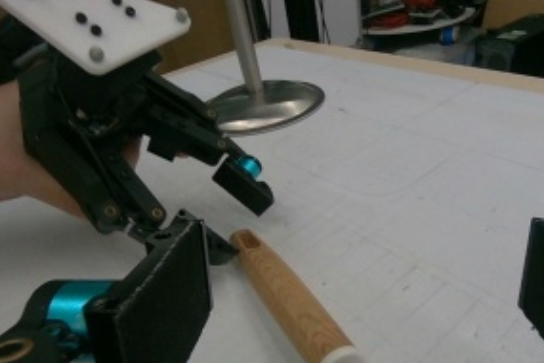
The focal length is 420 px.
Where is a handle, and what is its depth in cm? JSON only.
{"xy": [321, 342], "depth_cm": 17.4}
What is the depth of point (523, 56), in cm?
152.7
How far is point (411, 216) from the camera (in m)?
0.267
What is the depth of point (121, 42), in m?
0.188
